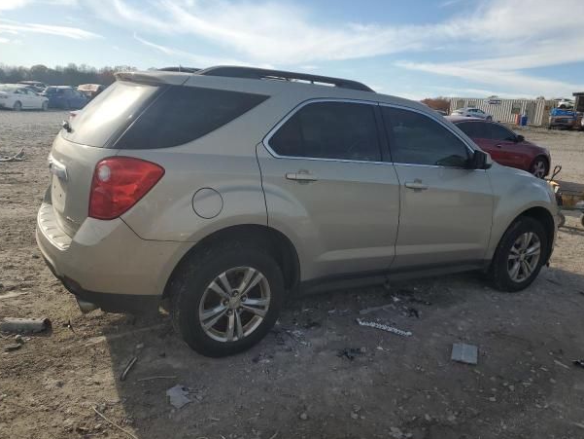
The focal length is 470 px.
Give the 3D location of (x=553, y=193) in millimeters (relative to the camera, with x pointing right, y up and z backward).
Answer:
(2791, 280, -5029)

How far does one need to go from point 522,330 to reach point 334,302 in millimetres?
1622

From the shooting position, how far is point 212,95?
312 cm

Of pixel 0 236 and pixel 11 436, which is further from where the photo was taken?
pixel 0 236

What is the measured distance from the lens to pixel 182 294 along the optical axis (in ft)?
9.83

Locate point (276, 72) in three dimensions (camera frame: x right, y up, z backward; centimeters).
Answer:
(-12, 112, -360)

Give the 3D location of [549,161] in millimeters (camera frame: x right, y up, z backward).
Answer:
(7061, 1599, -12910)

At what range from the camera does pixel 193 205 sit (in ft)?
9.54

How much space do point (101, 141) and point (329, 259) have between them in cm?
179

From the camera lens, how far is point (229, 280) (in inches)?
127

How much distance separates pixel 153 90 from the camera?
3.03 metres

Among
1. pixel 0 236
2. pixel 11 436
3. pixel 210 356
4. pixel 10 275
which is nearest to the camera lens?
pixel 11 436

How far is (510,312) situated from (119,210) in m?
3.56

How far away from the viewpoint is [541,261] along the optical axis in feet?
16.4

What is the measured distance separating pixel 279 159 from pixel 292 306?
1.55m

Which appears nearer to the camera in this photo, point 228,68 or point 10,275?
point 228,68

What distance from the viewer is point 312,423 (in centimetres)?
273

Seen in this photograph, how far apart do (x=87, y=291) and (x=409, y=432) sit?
207cm

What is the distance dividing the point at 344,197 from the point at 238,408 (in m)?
1.62

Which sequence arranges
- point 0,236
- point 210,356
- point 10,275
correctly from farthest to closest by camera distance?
point 0,236 > point 10,275 > point 210,356

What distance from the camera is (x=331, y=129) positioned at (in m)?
3.58

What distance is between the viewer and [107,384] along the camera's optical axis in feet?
9.76

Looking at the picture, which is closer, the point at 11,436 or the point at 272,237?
the point at 11,436
